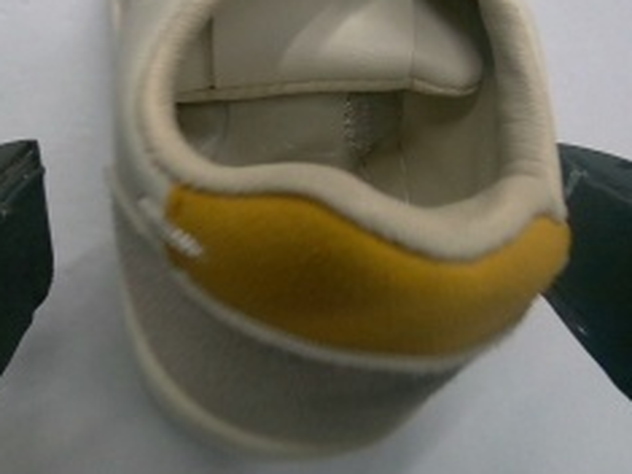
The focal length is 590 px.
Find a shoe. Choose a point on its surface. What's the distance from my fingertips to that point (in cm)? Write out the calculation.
Where the fingertips would meet: at (281, 155), depth ≈ 10.8 cm
Shoe: at (337, 173), depth ≈ 5.8 cm
Ahead = object depth − fingertip depth = 5.8 − 10.8 = -5.0 cm
Right of the fingertips ≈ 0.3 cm
Down from the fingertips ≈ 0.4 cm
Straight-line distance = √(ahead² + right² + down²) = √((-5.0)² + 0.3² + 0.4²) = 5.0 cm
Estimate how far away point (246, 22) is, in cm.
9.2
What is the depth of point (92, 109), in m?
0.14
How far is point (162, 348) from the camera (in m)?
0.09
